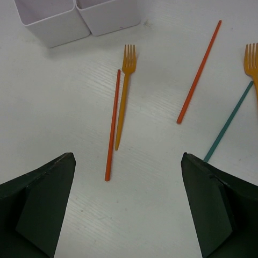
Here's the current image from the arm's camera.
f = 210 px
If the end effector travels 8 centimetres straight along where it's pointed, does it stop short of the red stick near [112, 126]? yes
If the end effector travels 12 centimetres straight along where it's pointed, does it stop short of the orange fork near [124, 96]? yes
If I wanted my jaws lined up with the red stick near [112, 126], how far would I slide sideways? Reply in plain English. 2 centimetres left.
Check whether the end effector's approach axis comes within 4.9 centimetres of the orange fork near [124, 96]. no
